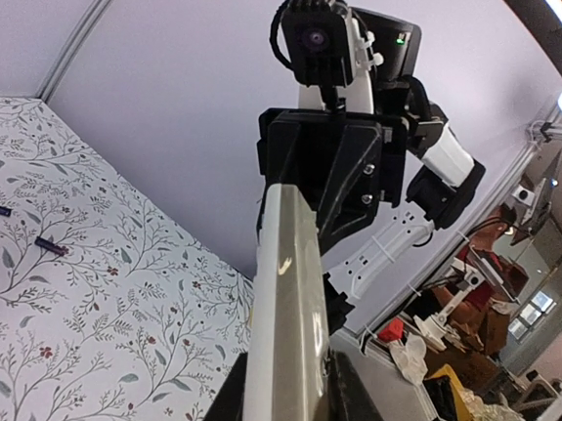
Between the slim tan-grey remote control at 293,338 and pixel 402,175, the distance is 17 cm.
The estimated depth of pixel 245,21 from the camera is 63 cm.
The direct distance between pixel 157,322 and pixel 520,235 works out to 80 cm.
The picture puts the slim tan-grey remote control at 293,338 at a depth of 8 cm.
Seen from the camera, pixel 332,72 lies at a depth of 17 cm.
